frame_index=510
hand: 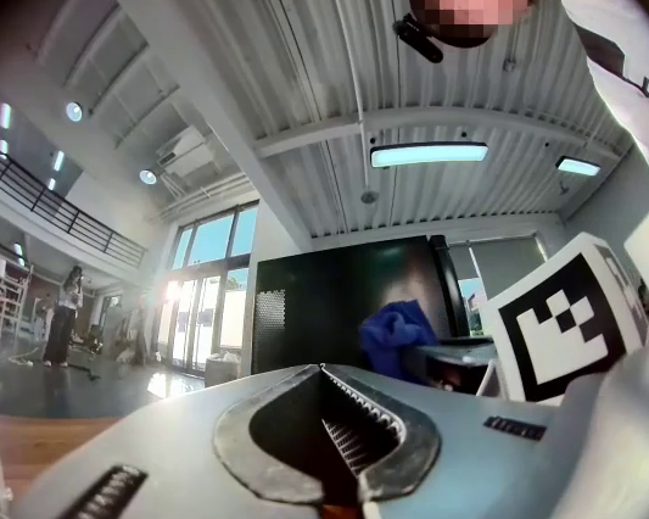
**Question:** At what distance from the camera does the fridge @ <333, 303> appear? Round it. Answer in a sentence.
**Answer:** Measured from the camera, the fridge @ <333, 303> is 0.3 m away.

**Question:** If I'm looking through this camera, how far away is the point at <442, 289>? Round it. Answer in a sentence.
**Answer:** From where the picture was taken, the point at <442, 289> is about 0.3 m away.

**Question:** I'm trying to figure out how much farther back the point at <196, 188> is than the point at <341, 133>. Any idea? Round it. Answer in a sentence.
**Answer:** Along the optical axis, the point at <196, 188> is offset behind the point at <341, 133> by 3.4 m.

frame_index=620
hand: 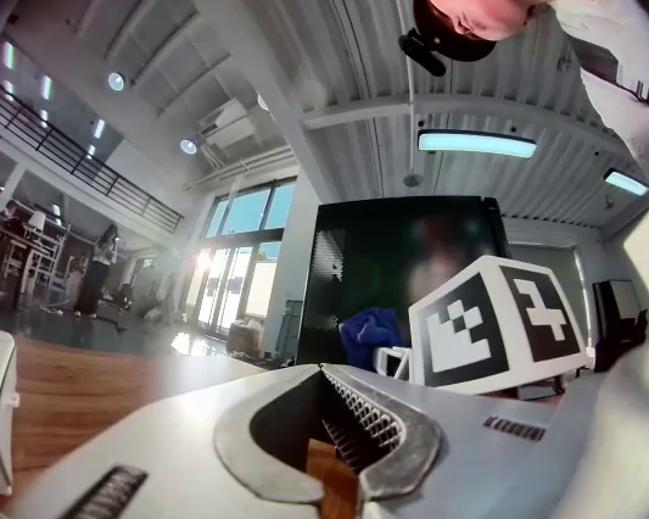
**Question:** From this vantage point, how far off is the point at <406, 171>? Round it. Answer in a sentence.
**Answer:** The distance between the lens and the point at <406, 171> is 2.2 m.

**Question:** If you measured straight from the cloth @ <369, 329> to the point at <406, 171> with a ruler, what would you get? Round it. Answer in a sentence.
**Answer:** The vector from the cloth @ <369, 329> to the point at <406, 171> has a length of 2.5 m.

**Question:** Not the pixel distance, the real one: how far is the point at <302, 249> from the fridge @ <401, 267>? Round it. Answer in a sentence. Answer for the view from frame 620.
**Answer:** The 3D distance between the point at <302, 249> and the fridge @ <401, 267> comes to 3.2 m.

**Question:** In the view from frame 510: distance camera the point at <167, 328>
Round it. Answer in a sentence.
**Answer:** Along the camera's viewing axis, the point at <167, 328> is 3.9 m out.

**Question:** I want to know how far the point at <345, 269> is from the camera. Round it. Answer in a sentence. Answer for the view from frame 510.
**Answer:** The point at <345, 269> appears at a camera distance of 0.3 m.

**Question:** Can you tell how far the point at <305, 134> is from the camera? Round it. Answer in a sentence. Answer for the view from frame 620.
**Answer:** The camera is separated from the point at <305, 134> by 1.7 m.

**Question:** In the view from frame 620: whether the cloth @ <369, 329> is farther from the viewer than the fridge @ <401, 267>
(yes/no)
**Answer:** No.

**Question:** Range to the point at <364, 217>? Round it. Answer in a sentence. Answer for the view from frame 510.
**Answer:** From the lens, the point at <364, 217> is about 3.0 m away.

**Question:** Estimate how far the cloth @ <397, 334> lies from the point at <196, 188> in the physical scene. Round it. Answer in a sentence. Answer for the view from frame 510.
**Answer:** The straight-line distance between the point at <196, 188> and the cloth @ <397, 334> is 6.6 m.

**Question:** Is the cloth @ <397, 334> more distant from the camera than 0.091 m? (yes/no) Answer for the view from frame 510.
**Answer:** Yes.

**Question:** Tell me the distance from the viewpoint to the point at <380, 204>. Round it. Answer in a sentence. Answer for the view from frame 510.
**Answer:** The distance from the camera to the point at <380, 204> is 2.7 m.

